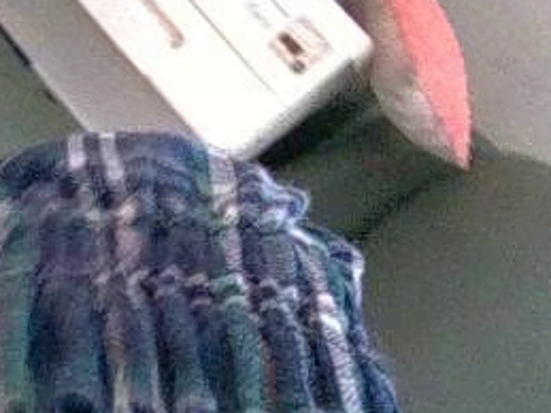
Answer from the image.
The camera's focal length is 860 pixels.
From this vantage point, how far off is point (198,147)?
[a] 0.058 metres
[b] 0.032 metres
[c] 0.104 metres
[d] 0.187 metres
c
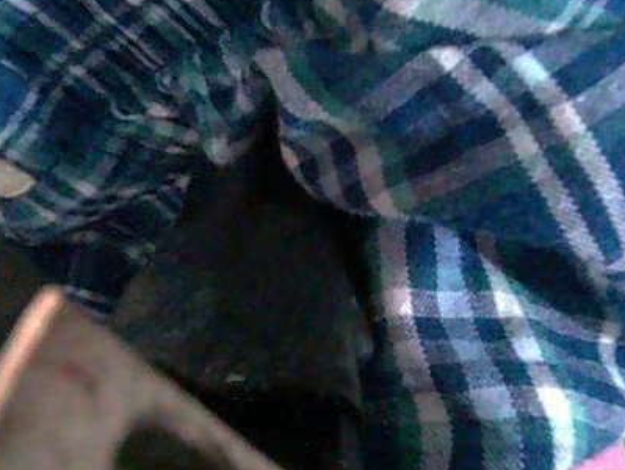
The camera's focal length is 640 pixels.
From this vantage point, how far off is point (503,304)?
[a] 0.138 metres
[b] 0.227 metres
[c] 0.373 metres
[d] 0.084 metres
d
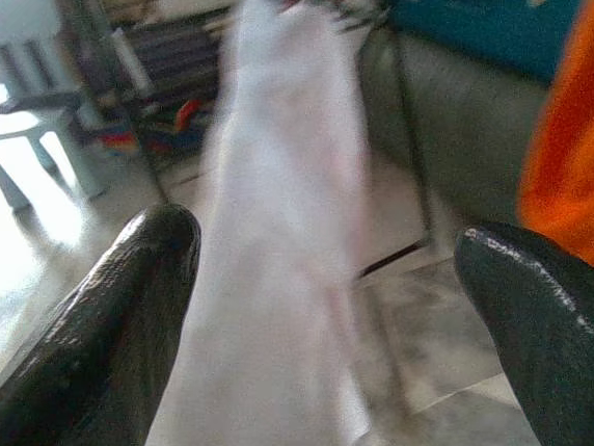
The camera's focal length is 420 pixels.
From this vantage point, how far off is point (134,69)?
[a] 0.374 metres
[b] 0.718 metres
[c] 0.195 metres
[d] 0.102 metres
b
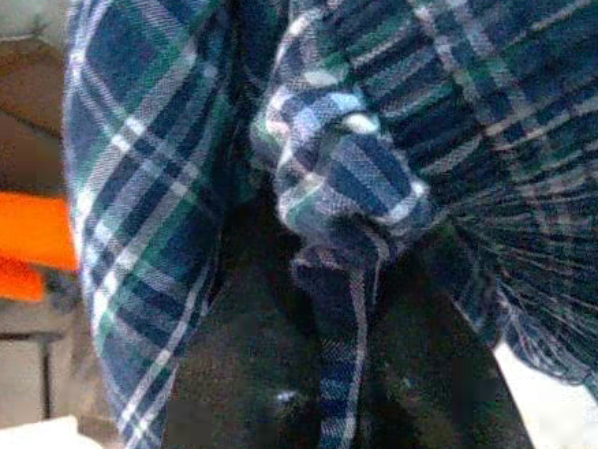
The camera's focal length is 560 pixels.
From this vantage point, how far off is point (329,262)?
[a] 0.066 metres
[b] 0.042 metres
a
